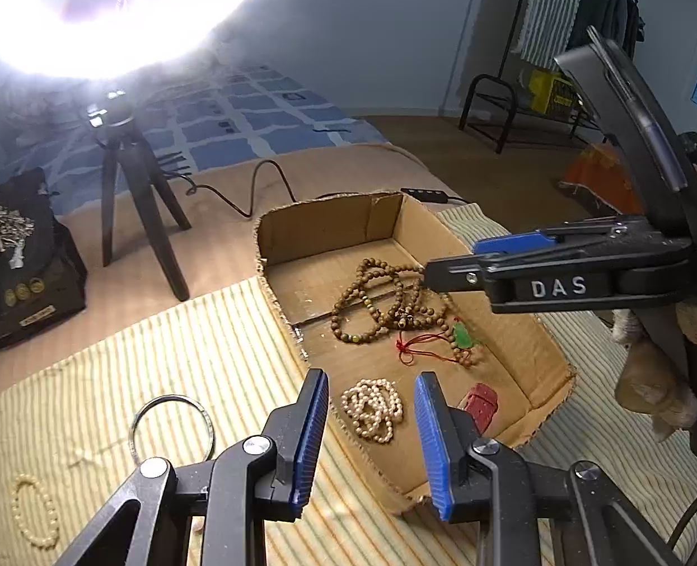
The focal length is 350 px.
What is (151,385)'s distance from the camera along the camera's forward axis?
0.233 metres

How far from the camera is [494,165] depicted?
1.467 meters

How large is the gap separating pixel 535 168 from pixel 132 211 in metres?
1.808

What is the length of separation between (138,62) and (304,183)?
302 millimetres

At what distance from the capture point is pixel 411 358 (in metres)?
0.276

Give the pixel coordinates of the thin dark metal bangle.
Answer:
[171,425]

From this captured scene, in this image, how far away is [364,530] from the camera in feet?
0.591

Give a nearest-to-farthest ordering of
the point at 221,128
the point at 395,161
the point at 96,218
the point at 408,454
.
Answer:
the point at 408,454 < the point at 96,218 < the point at 395,161 < the point at 221,128

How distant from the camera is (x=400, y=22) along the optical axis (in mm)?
1390

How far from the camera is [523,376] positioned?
25.9cm

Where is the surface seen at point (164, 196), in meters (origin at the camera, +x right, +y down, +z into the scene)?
(-0.200, -0.095, 0.327)

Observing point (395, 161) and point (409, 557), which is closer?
point (409, 557)

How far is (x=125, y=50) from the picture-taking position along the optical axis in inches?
6.88

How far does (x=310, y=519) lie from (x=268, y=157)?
19.66 inches

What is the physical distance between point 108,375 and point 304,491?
0.250 metres

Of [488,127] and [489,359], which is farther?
[488,127]

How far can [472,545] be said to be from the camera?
17.3 centimetres

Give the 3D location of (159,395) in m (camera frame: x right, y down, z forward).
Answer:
(-0.148, 0.086, 0.229)
